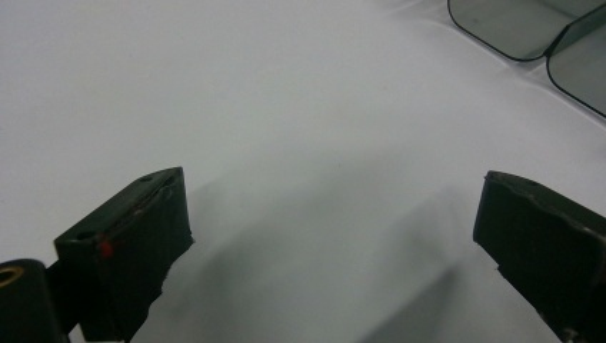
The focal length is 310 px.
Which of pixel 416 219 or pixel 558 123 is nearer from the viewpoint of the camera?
pixel 416 219

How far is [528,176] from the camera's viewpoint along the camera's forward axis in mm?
124

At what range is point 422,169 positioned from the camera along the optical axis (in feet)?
0.415

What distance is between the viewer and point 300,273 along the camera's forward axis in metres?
0.106

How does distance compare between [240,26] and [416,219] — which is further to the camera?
[240,26]

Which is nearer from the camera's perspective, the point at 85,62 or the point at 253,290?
the point at 253,290

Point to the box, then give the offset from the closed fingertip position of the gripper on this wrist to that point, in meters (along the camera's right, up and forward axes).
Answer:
(528, 27), offset (0.116, 0.088, 0.058)

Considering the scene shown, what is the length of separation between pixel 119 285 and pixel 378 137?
0.108 m

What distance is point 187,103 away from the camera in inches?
5.84

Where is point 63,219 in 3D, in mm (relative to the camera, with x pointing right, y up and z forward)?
(-92, -18, 118)

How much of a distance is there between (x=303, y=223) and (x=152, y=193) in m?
0.057

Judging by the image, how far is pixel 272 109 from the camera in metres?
0.145

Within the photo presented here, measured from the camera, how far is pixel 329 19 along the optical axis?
18.2 cm

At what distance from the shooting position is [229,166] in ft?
0.424

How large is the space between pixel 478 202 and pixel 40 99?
0.206 metres

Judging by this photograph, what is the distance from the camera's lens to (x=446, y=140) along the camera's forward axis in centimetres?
13.4

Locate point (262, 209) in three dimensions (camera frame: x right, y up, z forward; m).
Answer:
(-0.016, -0.014, 0.119)

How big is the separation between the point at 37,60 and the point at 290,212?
168 mm
